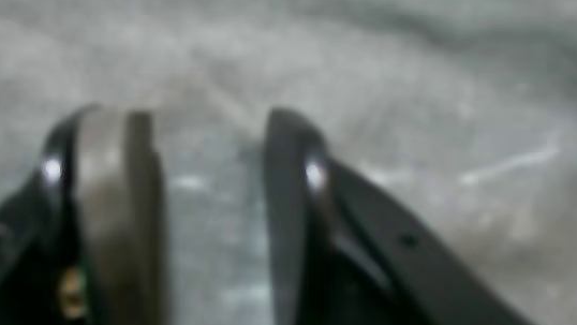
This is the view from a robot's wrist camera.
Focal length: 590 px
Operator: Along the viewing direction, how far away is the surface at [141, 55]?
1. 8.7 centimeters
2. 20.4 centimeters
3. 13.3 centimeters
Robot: 3.
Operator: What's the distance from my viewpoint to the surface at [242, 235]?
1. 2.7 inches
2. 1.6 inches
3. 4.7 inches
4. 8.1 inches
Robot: 3.
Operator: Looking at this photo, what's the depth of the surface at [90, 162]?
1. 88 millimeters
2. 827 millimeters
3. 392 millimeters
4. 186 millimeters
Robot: 1.
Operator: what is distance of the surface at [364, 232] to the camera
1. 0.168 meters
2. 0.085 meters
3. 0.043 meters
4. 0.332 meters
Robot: 2.
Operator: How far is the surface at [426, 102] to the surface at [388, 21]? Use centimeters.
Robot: 2.1 centimeters
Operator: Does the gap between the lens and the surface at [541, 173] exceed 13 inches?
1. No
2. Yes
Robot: 1.
